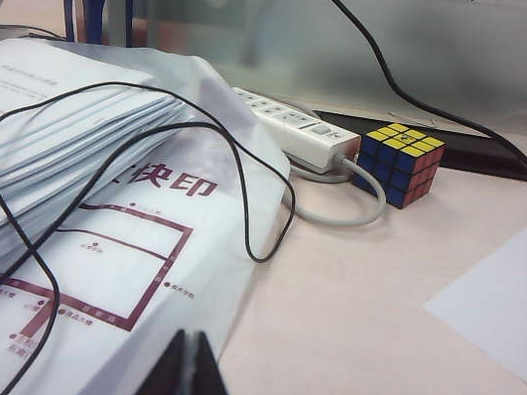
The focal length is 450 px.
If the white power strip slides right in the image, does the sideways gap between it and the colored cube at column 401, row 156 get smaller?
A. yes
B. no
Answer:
A
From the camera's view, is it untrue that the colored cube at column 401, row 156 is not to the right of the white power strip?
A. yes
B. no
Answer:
A
